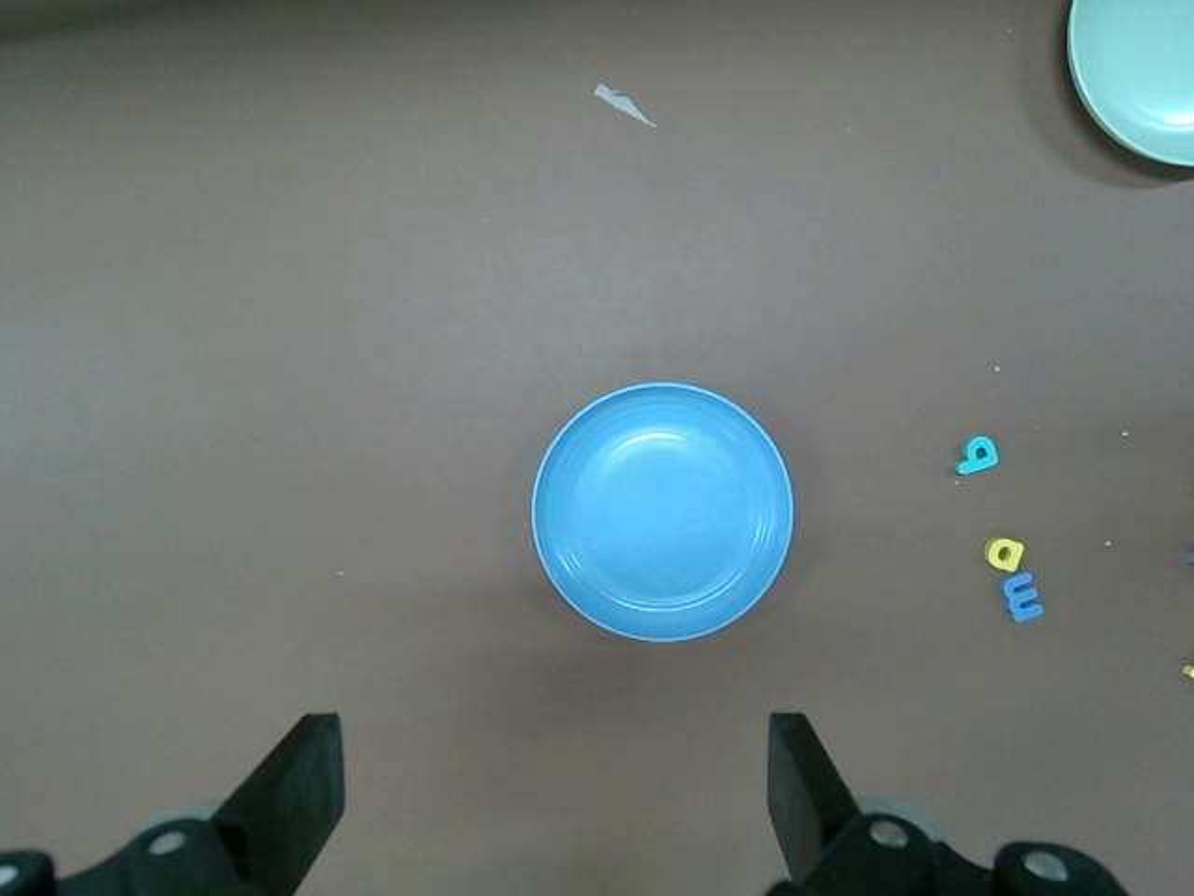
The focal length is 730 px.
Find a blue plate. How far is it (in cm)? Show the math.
Position in the image: (661, 504)
Edges: (571, 420), (755, 604)
Apparent size = √((755 - 571)² + (604 - 420)²) = 260 px
Physical size ≈ 19.9 cm
Depth = focal length × physical size / apparent size = 730 × 19.9 / 260 = 55.9 cm
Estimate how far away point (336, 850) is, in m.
0.599
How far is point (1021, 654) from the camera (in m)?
0.574
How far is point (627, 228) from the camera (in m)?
0.556
